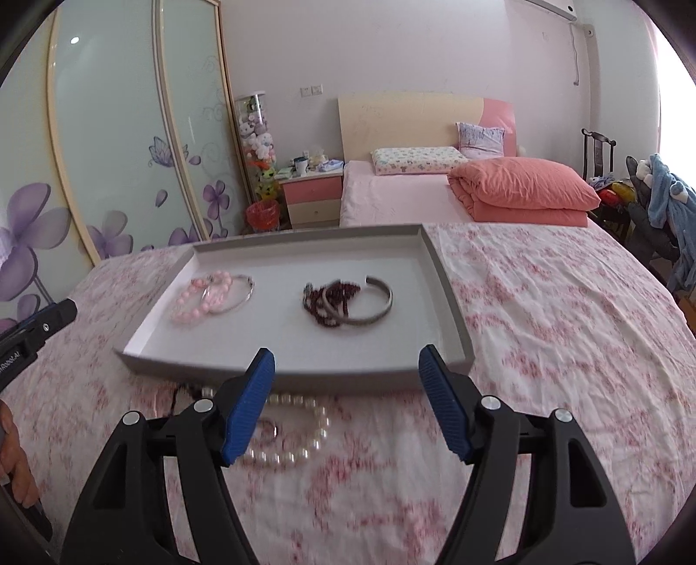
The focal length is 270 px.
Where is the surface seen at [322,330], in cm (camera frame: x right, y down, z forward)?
(-2.2, 4.3, 23.4)

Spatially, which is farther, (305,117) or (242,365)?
(305,117)

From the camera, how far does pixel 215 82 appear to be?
1.432 meters

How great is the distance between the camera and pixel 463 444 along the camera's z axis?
0.062 metres

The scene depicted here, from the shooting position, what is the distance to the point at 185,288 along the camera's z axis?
31.3 centimetres

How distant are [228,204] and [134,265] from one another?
1.601 meters

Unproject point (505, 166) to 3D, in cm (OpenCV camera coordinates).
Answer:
(69.8, -51.2, 95.7)

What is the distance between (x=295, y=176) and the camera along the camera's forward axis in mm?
1811

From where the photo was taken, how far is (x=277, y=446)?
15.1 centimetres

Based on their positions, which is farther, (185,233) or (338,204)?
(338,204)

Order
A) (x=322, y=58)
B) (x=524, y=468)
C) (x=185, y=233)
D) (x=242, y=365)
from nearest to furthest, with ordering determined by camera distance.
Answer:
(x=524, y=468), (x=242, y=365), (x=185, y=233), (x=322, y=58)

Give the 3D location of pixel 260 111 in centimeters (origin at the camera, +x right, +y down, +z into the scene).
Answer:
(-65.5, -127.4, 164.0)

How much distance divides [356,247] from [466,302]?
15.0cm

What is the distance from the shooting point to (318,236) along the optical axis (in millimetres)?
331

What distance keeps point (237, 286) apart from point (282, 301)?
0.238 ft

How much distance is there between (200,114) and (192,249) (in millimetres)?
1649

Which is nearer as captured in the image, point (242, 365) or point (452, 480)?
point (452, 480)

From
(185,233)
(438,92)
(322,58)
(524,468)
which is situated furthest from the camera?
(438,92)

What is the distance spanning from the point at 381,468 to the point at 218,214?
74.64 inches

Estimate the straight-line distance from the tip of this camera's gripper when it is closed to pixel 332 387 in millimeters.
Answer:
55

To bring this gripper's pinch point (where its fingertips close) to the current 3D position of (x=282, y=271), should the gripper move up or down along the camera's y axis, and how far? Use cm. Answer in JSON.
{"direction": "up", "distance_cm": 4.9}

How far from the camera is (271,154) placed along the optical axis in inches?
73.49

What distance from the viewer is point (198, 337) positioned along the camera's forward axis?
23.9 centimetres

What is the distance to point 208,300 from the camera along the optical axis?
277mm

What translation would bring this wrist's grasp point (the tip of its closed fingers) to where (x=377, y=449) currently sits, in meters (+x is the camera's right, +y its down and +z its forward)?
(0.018, 0.070, 0.016)

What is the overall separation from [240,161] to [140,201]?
1180 mm

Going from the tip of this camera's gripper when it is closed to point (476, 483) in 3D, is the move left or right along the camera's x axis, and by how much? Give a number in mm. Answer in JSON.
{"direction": "right", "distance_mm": 29}
